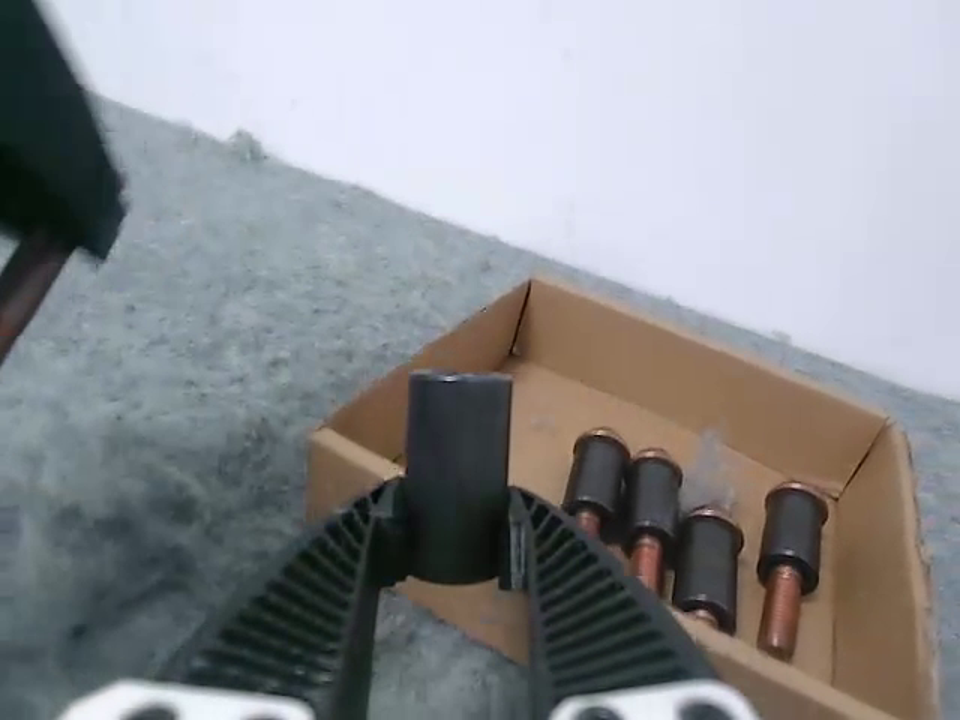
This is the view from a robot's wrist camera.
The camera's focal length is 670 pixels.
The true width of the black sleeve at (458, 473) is 1.8 cm.
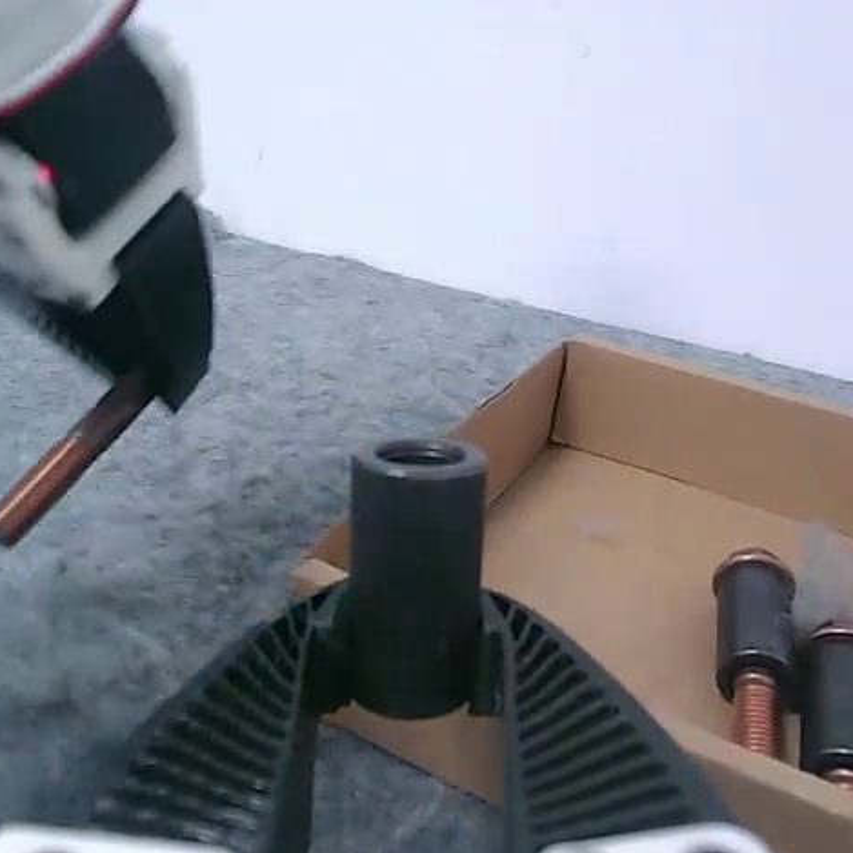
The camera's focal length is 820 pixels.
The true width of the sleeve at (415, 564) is 1.8 cm.
